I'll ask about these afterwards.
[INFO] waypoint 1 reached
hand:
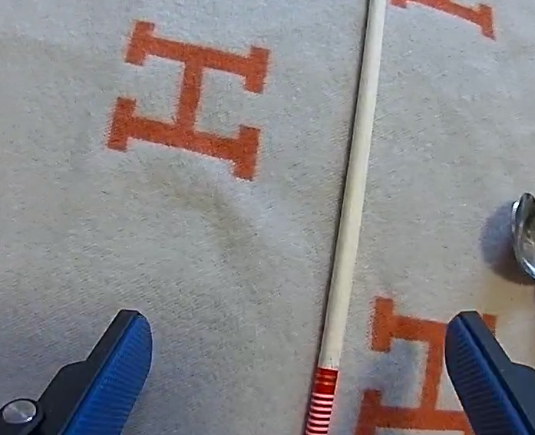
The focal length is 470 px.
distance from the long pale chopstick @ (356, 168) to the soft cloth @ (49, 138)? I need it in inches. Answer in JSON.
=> {"result_in": 3.7}
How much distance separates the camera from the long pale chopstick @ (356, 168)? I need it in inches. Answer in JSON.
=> {"result_in": 5.6}
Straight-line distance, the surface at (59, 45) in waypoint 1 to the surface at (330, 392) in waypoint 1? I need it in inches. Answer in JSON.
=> {"result_in": 5.5}
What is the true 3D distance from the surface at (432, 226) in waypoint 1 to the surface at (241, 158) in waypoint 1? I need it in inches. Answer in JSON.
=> {"result_in": 2.5}
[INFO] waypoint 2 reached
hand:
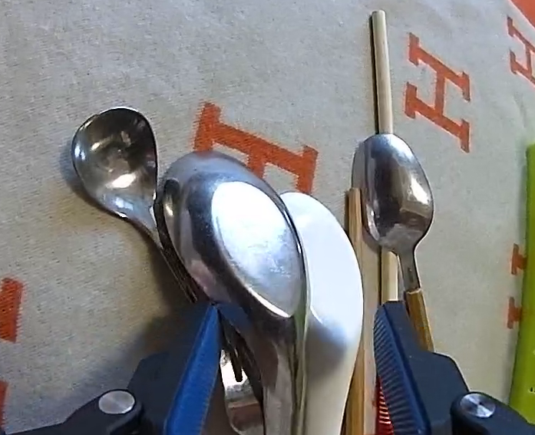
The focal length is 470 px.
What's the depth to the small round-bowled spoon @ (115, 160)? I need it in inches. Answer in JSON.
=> {"result_in": 5.0}
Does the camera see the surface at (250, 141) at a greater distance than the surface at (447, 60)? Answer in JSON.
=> {"result": false}
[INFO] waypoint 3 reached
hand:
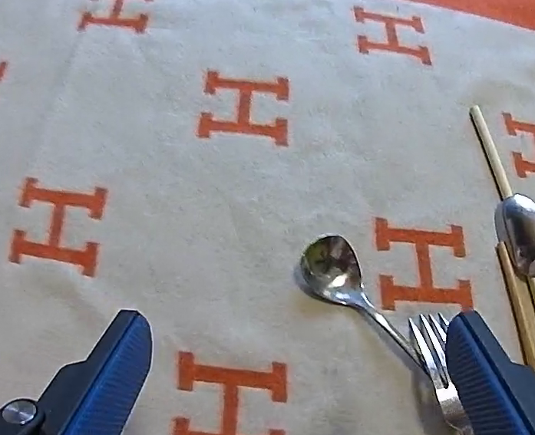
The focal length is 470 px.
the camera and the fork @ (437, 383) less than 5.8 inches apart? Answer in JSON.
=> {"result": false}
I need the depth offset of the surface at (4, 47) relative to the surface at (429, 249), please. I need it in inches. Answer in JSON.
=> {"result_in": 1.5}
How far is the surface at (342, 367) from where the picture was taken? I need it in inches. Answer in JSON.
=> {"result_in": 7.6}
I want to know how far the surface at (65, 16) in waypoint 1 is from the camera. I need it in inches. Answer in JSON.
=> {"result_in": 5.5}
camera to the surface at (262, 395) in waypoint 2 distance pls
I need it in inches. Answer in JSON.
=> {"result_in": 5.1}
